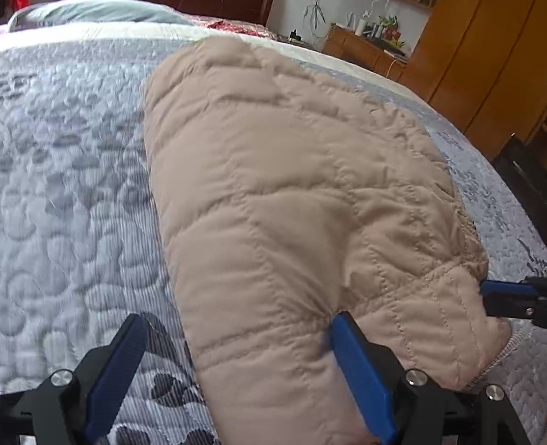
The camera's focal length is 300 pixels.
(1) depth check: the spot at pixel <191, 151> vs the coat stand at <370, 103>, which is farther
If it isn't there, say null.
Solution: null
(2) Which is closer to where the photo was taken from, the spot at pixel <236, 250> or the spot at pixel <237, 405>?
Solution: The spot at pixel <237, 405>
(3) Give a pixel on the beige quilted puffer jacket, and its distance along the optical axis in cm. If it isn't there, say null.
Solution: <301, 215>, 12.8 cm
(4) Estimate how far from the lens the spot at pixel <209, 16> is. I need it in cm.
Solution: 218.0 cm
